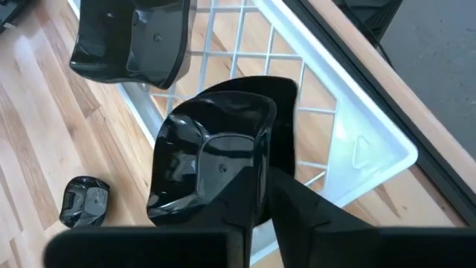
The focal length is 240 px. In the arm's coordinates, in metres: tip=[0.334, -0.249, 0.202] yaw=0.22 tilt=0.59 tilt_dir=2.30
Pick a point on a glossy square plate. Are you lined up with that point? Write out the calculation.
Glossy square plate: at (212, 161)
Spot straight below the gripper: (297, 173)
Offset right in the picture ≈ -0.024 m
Offset up in the picture ≈ 0.006 m
Picture right, in the arm's axes = (cos(yaw), sin(yaw)) = (cos(0.22), sin(0.22)) = (0.976, 0.218)
Picture up, in the arm's axes = (-sin(yaw), cos(yaw)) = (-0.218, 0.976)
Move = offset right × picture right + offset up × picture up = -0.024 × (0.976, 0.218) + 0.006 × (-0.218, 0.976) = (-0.025, 0.001) m
Target = tip + move = (0.334, -0.249) + (-0.025, 0.001) = (0.309, -0.248) m
Length of the move = √((-0.025)² + 0.001²) = 0.025 m
Lined up (within 0.02 m)? 0.025 ≥ 0.02, so no
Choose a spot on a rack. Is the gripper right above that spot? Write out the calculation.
Rack: at (349, 161)
Spot straight below the gripper: (297, 173)
Offset right in the picture ≈ 0.044 m
Offset up in the picture ≈ 0.009 m
Picture right, in the arm's axes = (cos(yaw), sin(yaw)) = (cos(0.22), sin(0.22)) = (0.976, 0.218)
Picture up, in the arm's axes = (-sin(yaw), cos(yaw)) = (-0.218, 0.976)
Move = offset right × picture right + offset up × picture up = 0.044 × (0.976, 0.218) + 0.009 × (-0.218, 0.976) = (0.041, 0.018) m
Target = tip + move = (0.334, -0.249) + (0.041, 0.018) = (0.375, -0.231) m
Length of the move = √(0.041² + 0.018²) = 0.045 m
Lined up (within 0.02 m)? 0.045 ≥ 0.02, so no
